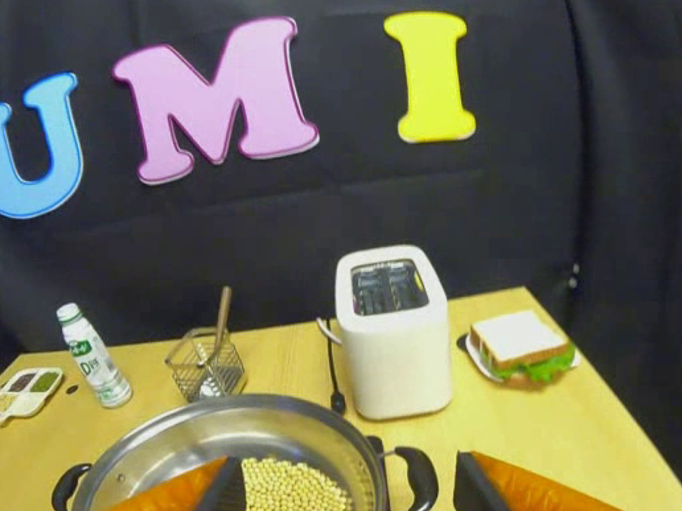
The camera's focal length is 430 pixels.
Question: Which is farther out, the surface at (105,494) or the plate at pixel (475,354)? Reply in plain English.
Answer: In terms of distance to the camera, between the surface at (105,494) and the plate at pixel (475,354) the larger belongs to the plate at pixel (475,354).

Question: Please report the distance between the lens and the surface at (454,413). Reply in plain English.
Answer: Looking through the camera, the surface at (454,413) is about 48.0 centimetres away.

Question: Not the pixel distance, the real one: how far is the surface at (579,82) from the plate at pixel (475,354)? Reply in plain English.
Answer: The 3D distance between the surface at (579,82) and the plate at pixel (475,354) comes to 78.2 centimetres.

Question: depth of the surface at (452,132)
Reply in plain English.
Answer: The estimated depth of the surface at (452,132) from the camera is 82.6 centimetres.

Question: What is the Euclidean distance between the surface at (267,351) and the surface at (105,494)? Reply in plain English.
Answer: Measured point to point, the surface at (267,351) and the surface at (105,494) are 42.1 centimetres apart.

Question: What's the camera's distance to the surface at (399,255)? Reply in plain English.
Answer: The distance between the lens and the surface at (399,255) is 63.0 centimetres.

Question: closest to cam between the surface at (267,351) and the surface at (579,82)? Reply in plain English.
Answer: From the camera's viewpoint, the closer of the surface at (267,351) and the surface at (579,82) is the surface at (267,351).

